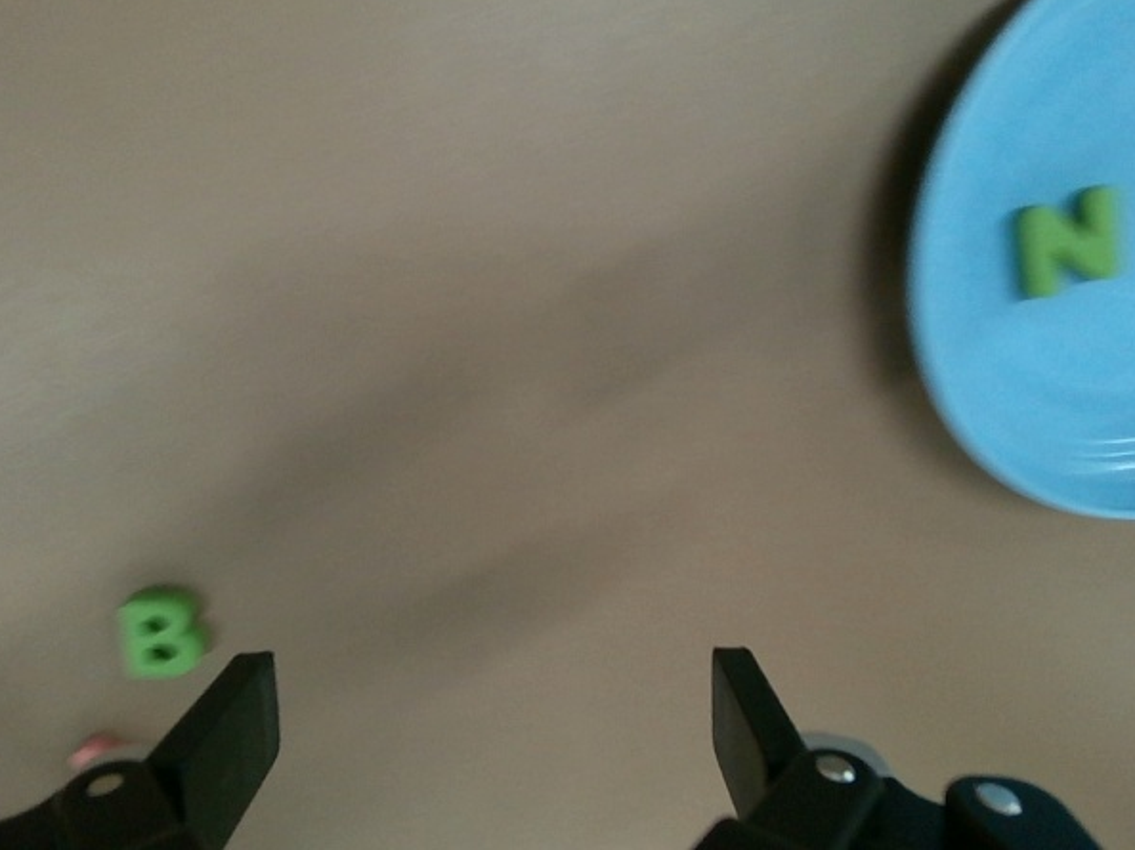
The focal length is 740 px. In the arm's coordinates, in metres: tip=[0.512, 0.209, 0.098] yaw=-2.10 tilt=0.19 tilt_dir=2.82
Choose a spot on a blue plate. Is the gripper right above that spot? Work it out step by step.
Blue plate: at (1055, 382)
Spot straight below the gripper: (497, 476)
Offset right in the image ≈ 0.199 m
Offset up in the image ≈ 0.030 m
Image right, in the arm's axes = (cos(yaw), sin(yaw)) = (cos(-2.10), sin(-2.10)) = (-0.505, -0.863)
Image up, in the arm's axes = (-sin(yaw), cos(yaw)) = (0.863, -0.505)
Move = offset right · image right + offset up · image up = 0.199 · (-0.505, -0.863) + 0.030 · (0.863, -0.505) = (-0.075, -0.187) m
New position = tip + move = (0.512, 0.209) + (-0.075, -0.187) = (0.437, 0.022) m
Distance to move = √((-0.075)² + (-0.187)²) = 0.201 m
Lined up (within 0.02 m)? 0.201 ≥ 0.02, so no
